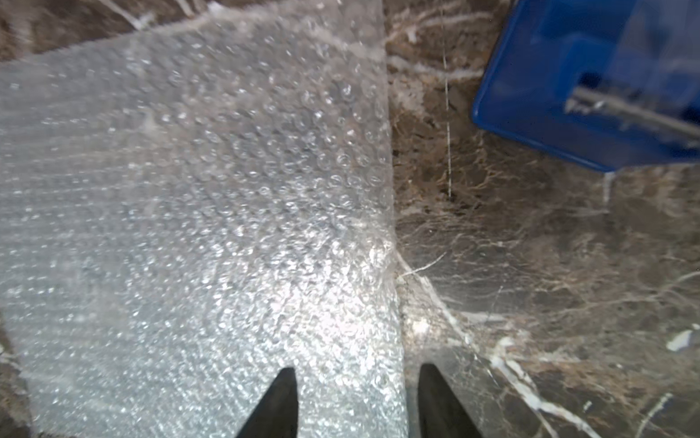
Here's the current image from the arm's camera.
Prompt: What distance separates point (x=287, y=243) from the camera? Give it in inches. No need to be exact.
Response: Somewhere near 7 in.

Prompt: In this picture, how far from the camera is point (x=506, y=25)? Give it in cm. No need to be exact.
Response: Its depth is about 11 cm.

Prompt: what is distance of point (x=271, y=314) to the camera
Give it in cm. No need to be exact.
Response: Approximately 18 cm.

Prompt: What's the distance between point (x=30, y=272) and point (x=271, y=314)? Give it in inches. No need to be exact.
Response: Estimated: 7 in.

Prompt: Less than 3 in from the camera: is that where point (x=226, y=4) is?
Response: no

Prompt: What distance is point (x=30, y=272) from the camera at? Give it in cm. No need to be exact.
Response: The depth is 22 cm.

